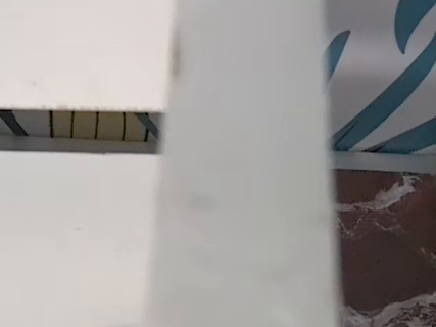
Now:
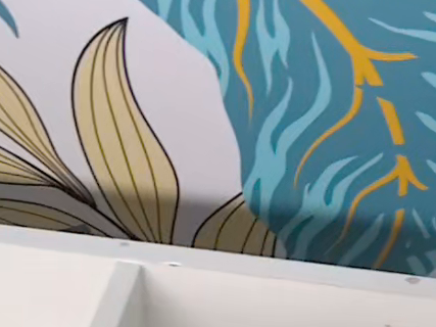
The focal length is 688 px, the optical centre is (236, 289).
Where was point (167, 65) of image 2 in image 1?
out of view
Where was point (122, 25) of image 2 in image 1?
out of view
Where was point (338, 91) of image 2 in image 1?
out of view
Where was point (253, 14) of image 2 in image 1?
out of view
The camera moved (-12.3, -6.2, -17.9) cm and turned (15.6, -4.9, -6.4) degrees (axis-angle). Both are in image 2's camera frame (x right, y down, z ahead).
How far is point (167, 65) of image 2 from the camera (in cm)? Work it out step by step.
Same point in image 1: out of view, so can't triangulate
Estimated depth ≈ 53.2 cm
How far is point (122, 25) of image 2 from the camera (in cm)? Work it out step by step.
Same point in image 1: out of view, so can't triangulate
Estimated depth ≈ 51.8 cm
